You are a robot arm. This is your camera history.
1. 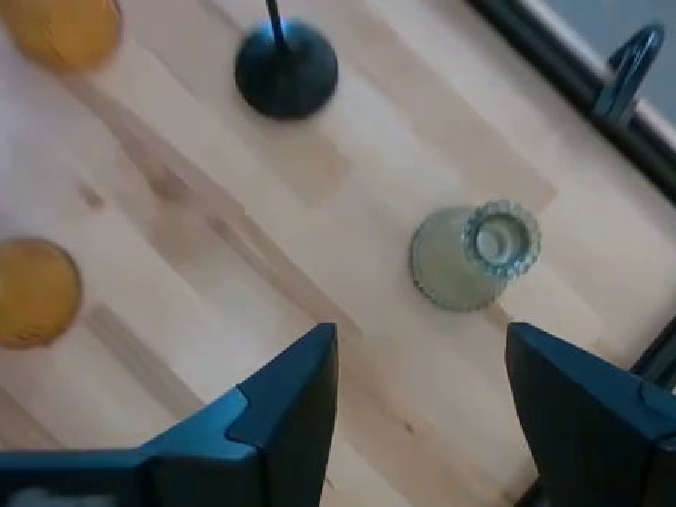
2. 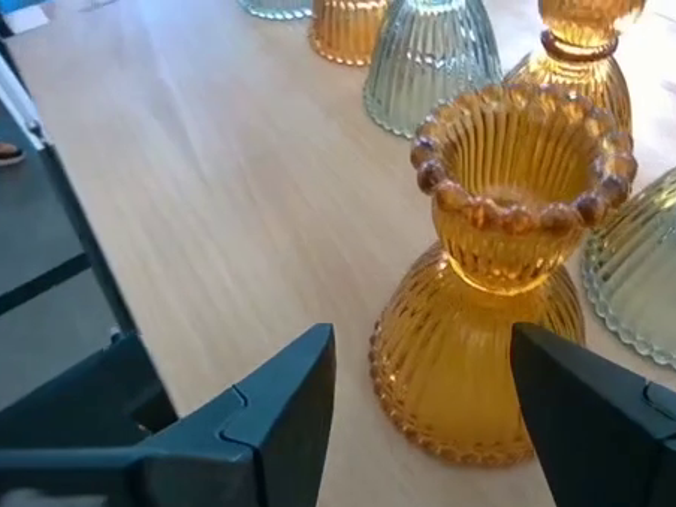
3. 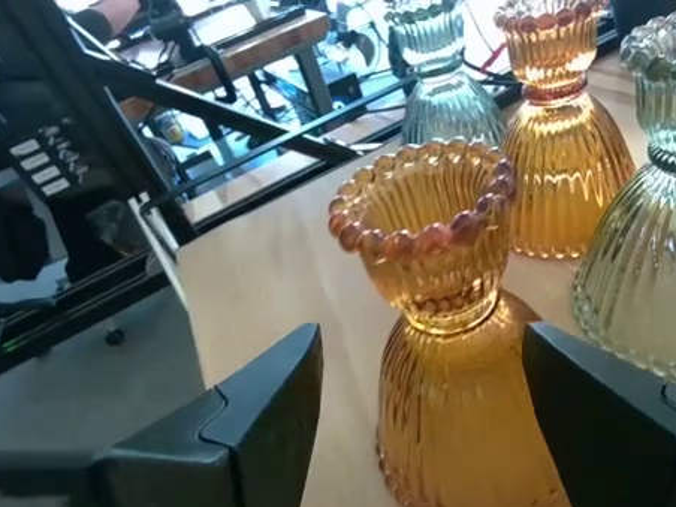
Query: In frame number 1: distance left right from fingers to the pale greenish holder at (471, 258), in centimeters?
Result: Right 3.1 cm.
